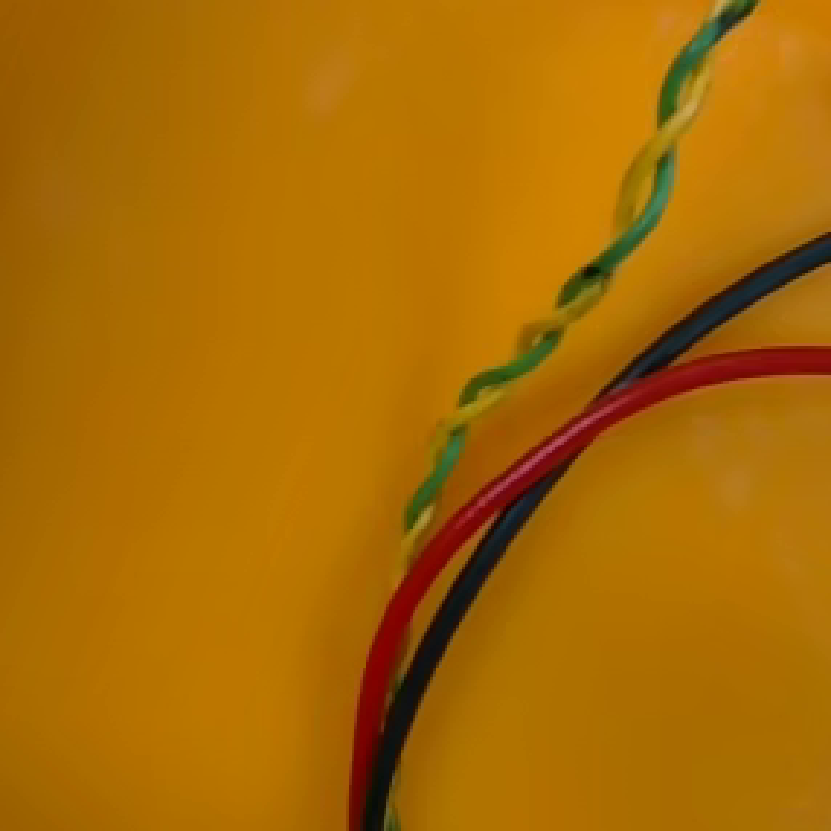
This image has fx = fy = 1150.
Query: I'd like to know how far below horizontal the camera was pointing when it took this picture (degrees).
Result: 79°.
